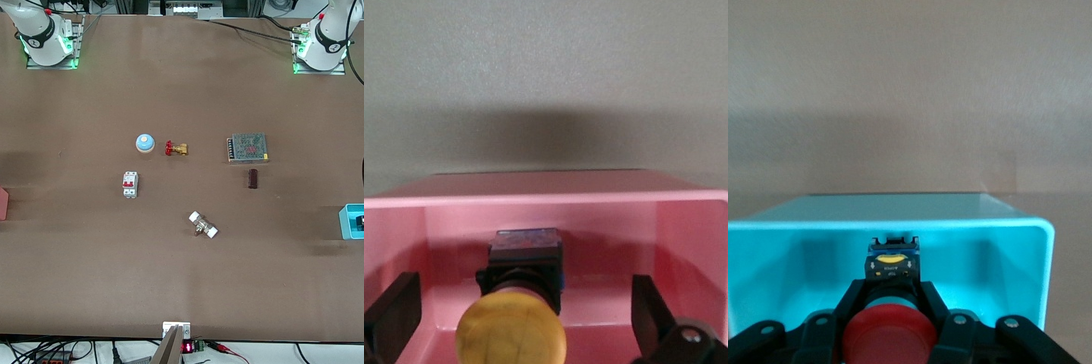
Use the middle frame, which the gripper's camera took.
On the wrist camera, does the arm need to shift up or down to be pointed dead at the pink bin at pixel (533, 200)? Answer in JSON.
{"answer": "up"}
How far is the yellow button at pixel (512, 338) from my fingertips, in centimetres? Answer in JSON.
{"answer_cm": 4.5}
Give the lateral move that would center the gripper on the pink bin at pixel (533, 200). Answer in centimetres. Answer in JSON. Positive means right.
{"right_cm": 0.4}
